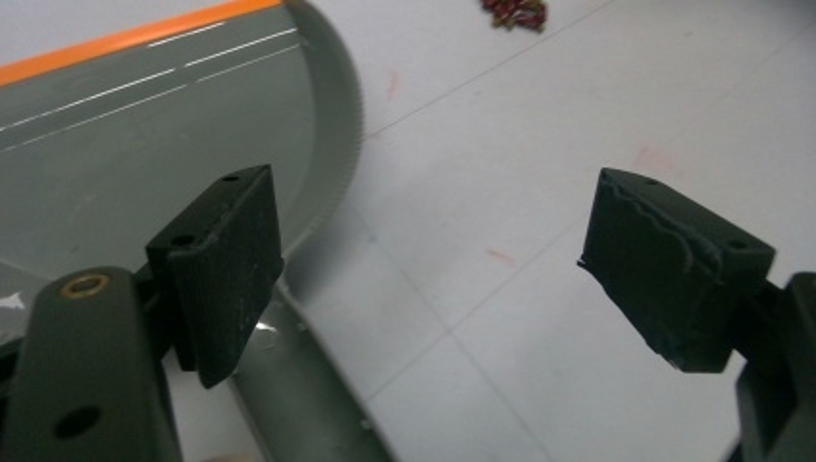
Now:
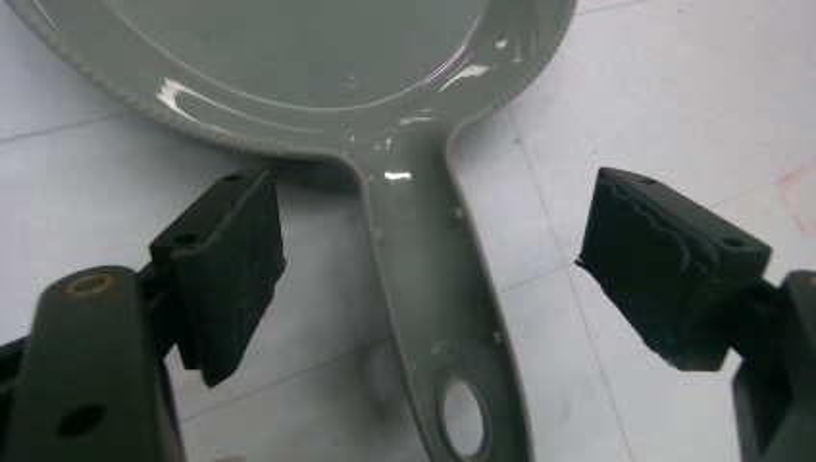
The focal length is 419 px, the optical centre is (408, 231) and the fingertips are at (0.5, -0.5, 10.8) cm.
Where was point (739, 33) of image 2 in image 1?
[532, 93]
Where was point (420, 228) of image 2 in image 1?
[281, 349]
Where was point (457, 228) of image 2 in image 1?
[307, 342]
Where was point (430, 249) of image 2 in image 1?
[293, 365]
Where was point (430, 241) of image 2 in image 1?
[292, 359]
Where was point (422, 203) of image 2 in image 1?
[278, 327]
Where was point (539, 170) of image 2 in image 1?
[400, 257]
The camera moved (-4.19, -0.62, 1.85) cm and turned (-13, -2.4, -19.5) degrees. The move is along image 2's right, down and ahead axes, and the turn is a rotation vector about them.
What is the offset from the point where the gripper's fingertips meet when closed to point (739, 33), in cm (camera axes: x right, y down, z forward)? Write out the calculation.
Same point in image 1: (532, 93)
Lens distortion: small
Corrected for the turn = (532, 93) rotated by (13, 2.4, 19.5) degrees = (625, 37)
Shift in x = 625 − 739 = -114 px
Pixels from centre = 625 − 408 = 217 px
Depth = (focal length × move right − pixels from centre × move ahead) ÷ shift = (419 × (-4.19) − 217 × 1.85) ÷ (-114) = (-1755.61 − 401.45) ÷ (-114) = -2157.06 ÷ (-114) = 18.9 cm
Right of the camera ≈ 15.1 cm
Down from the camera ≈ -9.0 cm
Offset = (right, down, depth) − fingertips = (15.1, -9.0, 18.9) − (0.5, -0.5, 10.8) = (14.6, -8.5, 8.1) cm
Between the fingers? no
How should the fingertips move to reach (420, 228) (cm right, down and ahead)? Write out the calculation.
Same point in image 1: (281, 349)
Lens distortion: small
Corrected for the turn = (281, 349) rotated by (13, 2.4, 19.5) degrees = (288, 208)
Shift in x = 288 − 420 = -132 px
Pixels from centre = 288 − 408 = -120 px
Depth = (focal length × move right − pixels from centre × move ahead) ÷ shift = (419 × (-4.19) − (-120) × 1.85) ÷ (-132) = (-1755.61 − (-222)) ÷ (-132) = -1533.61 ÷ (-132) = 11.6 cm
Right of the camera = (x − centre x) × depth ÷ focal length = (420 − 408) × 11.6 ÷ 419 = 0.3 cm
Down from the camera = (y − centre y) × depth ÷ focal length = (228 − 231) × 11.6 ÷ 419 = -0.1 cm
Offset = (right, down, depth) − fingertips = (0.3, -0.1, 11.6) − (0.5, -0.5, 10.8) = (-0.2, 0.4, 0.8) cm
Between the fingers? maybe
